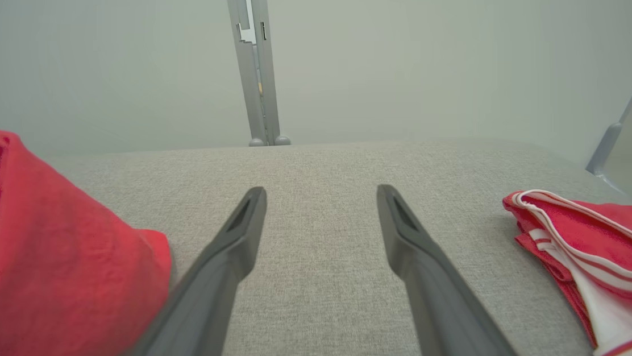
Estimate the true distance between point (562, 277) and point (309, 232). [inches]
7.4

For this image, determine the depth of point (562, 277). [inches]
7.6

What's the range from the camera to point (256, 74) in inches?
24.7

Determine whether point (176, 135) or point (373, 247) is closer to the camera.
point (373, 247)

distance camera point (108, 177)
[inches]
13.1

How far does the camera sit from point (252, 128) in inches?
27.6

